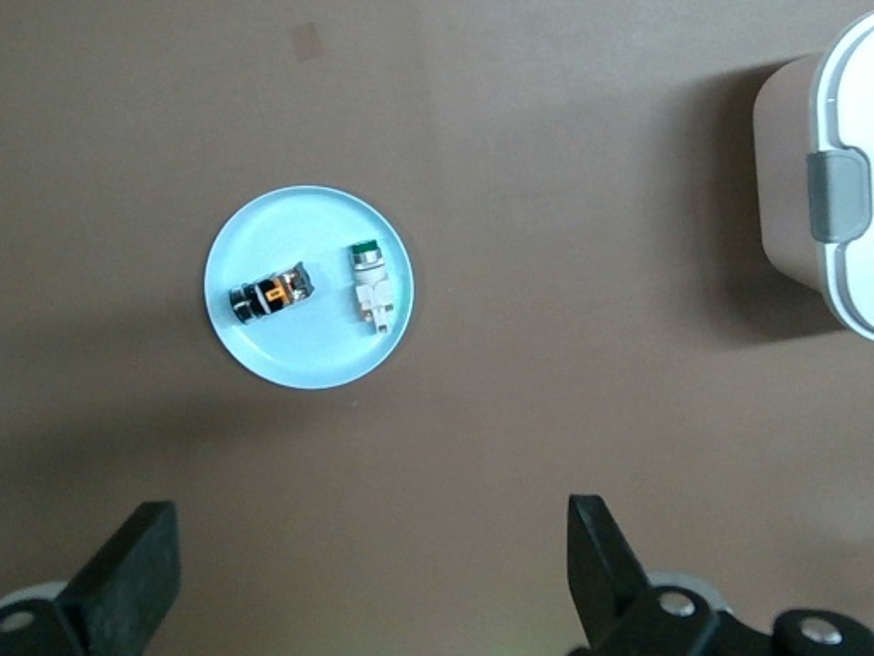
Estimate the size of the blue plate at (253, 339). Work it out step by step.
Actual span: about 18.7 cm
Edges: (203, 287), (413, 287)
Span in pixels = 413 - 203 = 210 px
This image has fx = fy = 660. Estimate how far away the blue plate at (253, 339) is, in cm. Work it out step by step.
Distance from the camera = focal length * actual span / span in pixels = 660 * 18.7 / 210 = 58.8 cm
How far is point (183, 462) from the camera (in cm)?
62.8
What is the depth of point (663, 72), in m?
0.58
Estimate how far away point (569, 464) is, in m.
0.64
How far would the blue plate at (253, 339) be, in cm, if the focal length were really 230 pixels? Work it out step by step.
Distance from the camera = focal length * actual span / span in pixels = 230 * 18.7 / 210 = 20.5 cm
